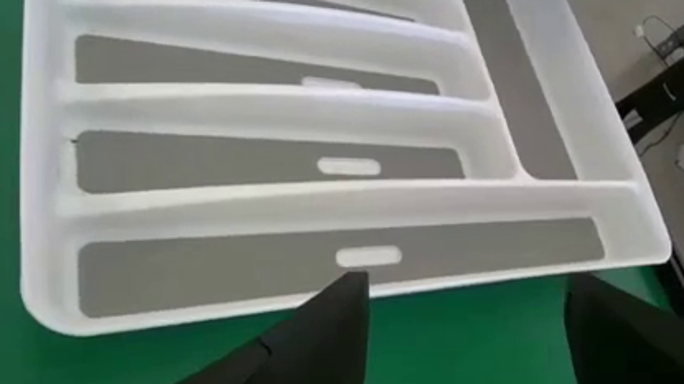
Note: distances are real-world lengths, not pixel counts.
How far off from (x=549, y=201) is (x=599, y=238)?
7.1cm

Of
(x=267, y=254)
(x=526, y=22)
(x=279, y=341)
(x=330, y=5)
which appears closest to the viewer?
(x=279, y=341)

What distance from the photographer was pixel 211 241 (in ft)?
0.89

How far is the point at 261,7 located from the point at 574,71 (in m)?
0.27

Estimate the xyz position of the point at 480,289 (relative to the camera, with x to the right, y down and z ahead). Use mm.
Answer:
(89, 62, 333)

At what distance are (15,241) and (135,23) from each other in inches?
5.12

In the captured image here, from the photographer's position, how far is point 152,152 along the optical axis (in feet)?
0.92

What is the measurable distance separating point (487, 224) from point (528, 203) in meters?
0.03

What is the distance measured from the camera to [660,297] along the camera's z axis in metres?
0.40

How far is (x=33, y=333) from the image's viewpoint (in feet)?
0.77

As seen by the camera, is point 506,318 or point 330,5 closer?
point 506,318

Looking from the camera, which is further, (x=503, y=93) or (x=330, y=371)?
(x=503, y=93)

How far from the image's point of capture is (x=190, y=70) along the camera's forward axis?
1.028ft

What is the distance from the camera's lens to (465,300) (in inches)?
12.77

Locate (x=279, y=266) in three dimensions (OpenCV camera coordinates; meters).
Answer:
(-0.031, 0.038, 0.279)

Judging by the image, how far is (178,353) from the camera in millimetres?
251

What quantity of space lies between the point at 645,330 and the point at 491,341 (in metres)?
0.26

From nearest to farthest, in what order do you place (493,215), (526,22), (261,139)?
(261,139) < (493,215) < (526,22)

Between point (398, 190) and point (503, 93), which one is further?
point (503, 93)

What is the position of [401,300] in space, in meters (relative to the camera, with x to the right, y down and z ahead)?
(0.035, 0.063, 0.307)

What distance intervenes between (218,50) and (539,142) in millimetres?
255

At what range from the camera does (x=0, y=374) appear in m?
0.22

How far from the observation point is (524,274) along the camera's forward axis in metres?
0.32
